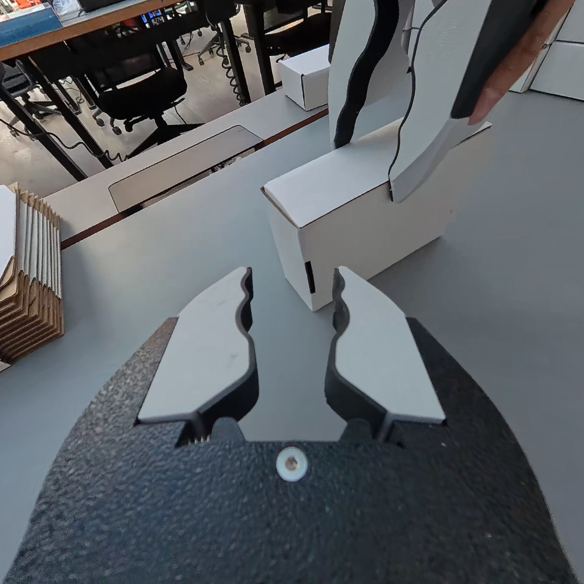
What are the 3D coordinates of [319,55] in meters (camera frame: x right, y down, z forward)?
(0.049, -0.428, 0.453)

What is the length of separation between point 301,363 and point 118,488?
0.546 feet

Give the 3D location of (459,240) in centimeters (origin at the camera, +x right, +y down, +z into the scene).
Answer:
(16.5, -5.1, 24.9)

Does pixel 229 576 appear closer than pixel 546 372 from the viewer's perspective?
Yes

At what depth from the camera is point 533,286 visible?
212 millimetres

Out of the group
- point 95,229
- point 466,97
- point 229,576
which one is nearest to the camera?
point 229,576

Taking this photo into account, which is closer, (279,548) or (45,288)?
(279,548)

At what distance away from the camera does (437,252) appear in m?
0.246

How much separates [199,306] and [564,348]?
0.821 ft

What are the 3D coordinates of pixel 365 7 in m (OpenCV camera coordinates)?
(0.037, -0.143, 0.125)

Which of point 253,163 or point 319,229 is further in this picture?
point 253,163

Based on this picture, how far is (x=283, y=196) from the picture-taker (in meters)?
0.164

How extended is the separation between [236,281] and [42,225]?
0.382 m

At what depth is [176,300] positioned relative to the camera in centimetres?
26.6

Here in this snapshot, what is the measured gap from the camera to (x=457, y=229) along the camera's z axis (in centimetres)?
25.8

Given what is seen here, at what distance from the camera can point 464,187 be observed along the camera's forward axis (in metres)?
0.204

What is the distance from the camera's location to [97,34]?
3.653ft

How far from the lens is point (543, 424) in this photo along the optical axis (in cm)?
16.1

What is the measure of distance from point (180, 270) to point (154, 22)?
65.07 inches

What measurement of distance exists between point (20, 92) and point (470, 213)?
4.026m

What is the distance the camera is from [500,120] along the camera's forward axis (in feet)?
1.140

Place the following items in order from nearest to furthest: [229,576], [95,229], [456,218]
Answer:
[229,576], [456,218], [95,229]

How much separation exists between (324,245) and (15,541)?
29.0 cm
